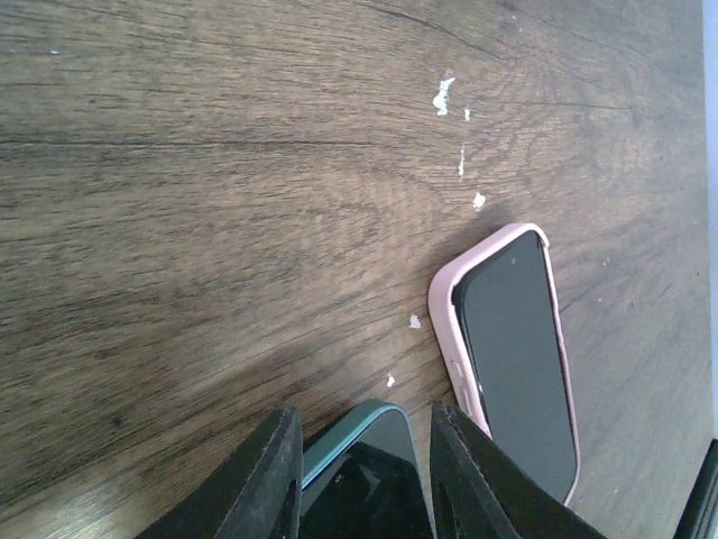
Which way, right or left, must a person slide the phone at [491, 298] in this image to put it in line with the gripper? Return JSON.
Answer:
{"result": "left"}
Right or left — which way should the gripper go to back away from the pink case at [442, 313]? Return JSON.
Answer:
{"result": "left"}
